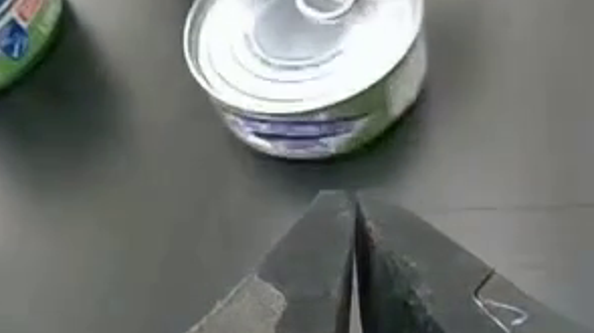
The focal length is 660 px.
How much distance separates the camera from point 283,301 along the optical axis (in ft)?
0.226

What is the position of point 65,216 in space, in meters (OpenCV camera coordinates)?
(-0.087, 0.019, 0.248)

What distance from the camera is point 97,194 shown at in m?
0.250

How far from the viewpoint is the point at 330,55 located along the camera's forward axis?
0.210 metres

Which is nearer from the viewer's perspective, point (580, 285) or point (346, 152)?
point (580, 285)

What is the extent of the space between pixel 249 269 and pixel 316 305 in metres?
0.155

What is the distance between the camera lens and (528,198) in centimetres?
21.2

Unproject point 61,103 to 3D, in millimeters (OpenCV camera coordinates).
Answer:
(-101, -27, 278)

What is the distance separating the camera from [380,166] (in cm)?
22.9

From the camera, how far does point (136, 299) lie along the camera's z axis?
0.737 ft

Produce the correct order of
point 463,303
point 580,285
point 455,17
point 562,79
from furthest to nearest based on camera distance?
point 455,17, point 562,79, point 580,285, point 463,303

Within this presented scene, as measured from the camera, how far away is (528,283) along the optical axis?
200 millimetres

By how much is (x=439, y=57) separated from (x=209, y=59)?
0.089 m

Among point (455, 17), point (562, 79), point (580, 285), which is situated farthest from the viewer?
point (455, 17)

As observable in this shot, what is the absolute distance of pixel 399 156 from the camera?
23.0 centimetres

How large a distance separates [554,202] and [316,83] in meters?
0.085

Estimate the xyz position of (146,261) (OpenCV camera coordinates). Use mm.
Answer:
(-52, 32, 231)

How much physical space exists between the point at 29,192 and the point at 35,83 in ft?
0.187

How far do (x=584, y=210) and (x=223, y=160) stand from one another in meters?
0.125

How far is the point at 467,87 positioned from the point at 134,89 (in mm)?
135

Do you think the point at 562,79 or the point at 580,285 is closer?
the point at 580,285

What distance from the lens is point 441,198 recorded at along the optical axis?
0.717 feet

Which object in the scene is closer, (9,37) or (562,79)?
(562,79)
